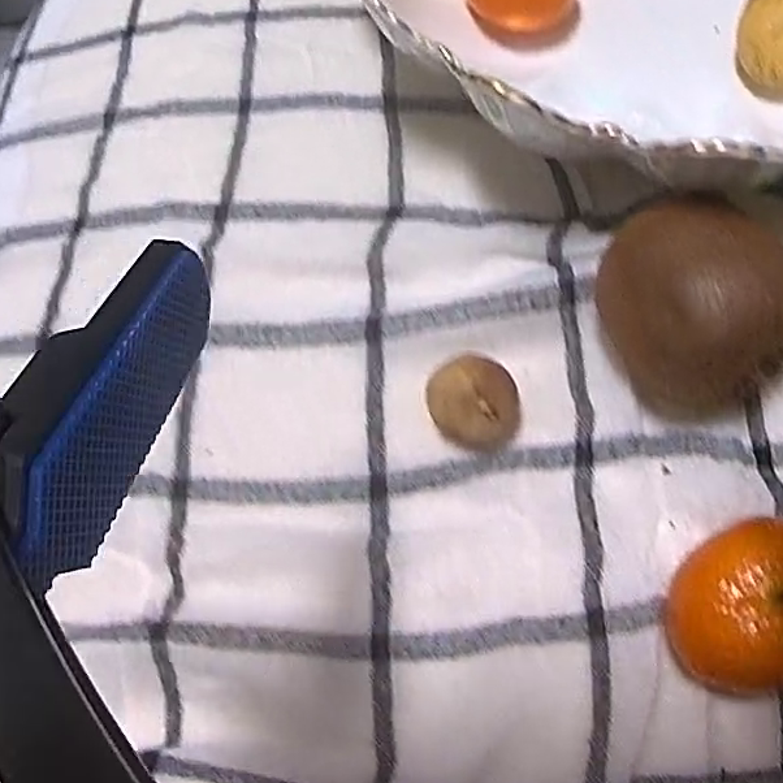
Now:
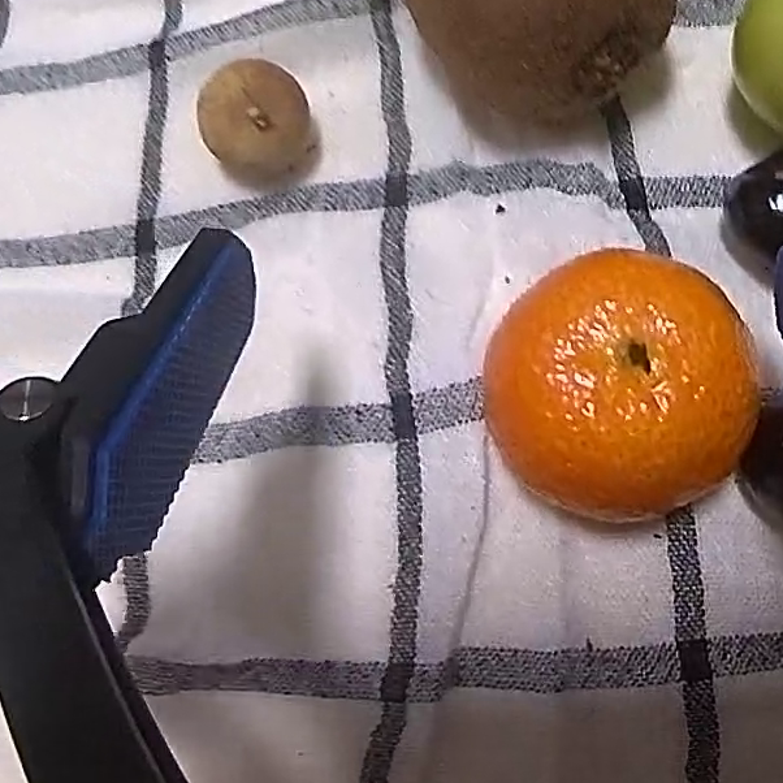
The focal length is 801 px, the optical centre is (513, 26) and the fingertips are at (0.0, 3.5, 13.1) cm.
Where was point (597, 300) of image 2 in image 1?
[756, 560]
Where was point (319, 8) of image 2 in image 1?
[518, 304]
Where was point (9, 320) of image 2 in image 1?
[258, 549]
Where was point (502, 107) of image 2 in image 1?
[672, 399]
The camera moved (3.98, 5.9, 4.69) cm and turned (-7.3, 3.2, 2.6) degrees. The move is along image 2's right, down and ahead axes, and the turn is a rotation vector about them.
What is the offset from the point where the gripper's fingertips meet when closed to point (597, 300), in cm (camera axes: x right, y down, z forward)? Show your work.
Match in image 1: (756, 560)
Lens distortion: too large to triangulate
Depth: about 12.1 cm
Right of the camera: about 1.3 cm
Down from the camera: about 4.3 cm
From the fingertips = (right, down, depth) - fingertips = (1.3, 4.3, 12.1) - (0.0, 3.5, 13.1) = (1.3, 0.8, -1.0) cm
If I closed now, would that point be between the fingertips? yes
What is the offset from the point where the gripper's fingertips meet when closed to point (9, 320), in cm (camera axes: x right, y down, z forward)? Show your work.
Match in image 1: (258, 549)
Lens distortion: too large to triangulate
Depth: about 14.9 cm
Right of the camera: about -11.6 cm
Down from the camera: about 6.8 cm
From the fingertips = (right, down, depth) - fingertips = (-11.6, 6.8, 14.9) - (0.0, 3.5, 13.1) = (-11.6, 3.3, 1.8) cm
If I closed now, would that point be between the fingertips? no
